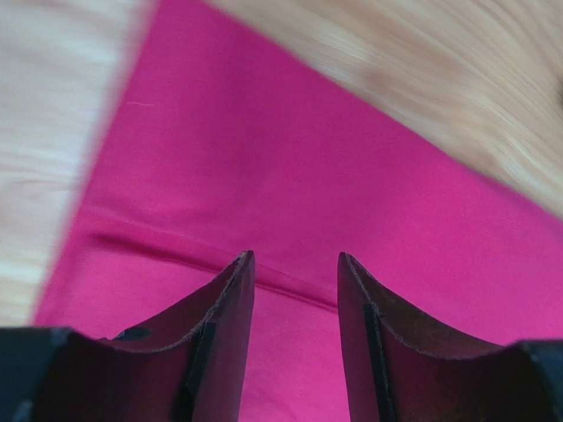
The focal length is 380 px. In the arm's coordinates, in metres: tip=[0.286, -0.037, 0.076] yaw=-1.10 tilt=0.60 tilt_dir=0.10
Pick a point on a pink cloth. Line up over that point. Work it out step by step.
Pink cloth: at (252, 162)
Where the gripper would land: (266, 208)
Offset right in the picture ≈ -0.008 m
Offset up in the picture ≈ 0.026 m
Picture right, in the arm's axes = (cos(yaw), sin(yaw)) = (cos(-1.10), sin(-1.10)) = (0.454, -0.891)
Picture up, in the arm's axes = (-sin(yaw), cos(yaw)) = (0.891, 0.454)
Move = offset right × picture right + offset up × picture up = -0.008 × (0.454, -0.891) + 0.026 × (0.891, 0.454) = (0.020, 0.019) m
Goal = tip + move = (0.286, -0.037) + (0.020, 0.019) = (0.306, -0.018) m
Distance to move = √(0.020² + 0.019²) = 0.028 m
Already lined up (within 0.02 m)? 0.028 ≥ 0.02, so no
